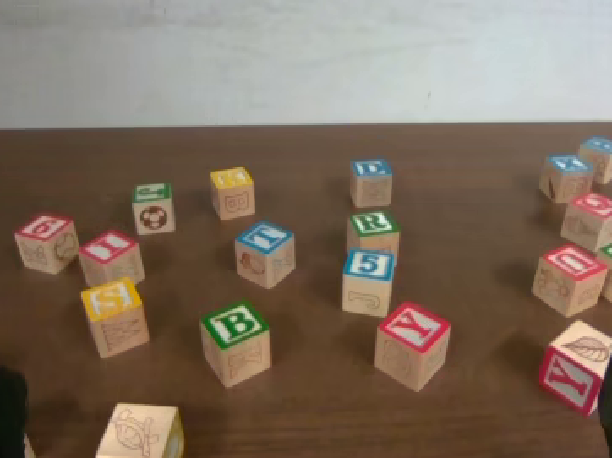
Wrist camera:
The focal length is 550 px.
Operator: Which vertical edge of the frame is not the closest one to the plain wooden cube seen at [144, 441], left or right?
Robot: Right.
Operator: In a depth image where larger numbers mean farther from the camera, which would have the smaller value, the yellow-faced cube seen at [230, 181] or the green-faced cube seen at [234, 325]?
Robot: The green-faced cube.
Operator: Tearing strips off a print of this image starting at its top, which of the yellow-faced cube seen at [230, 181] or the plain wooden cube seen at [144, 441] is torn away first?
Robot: The yellow-faced cube.
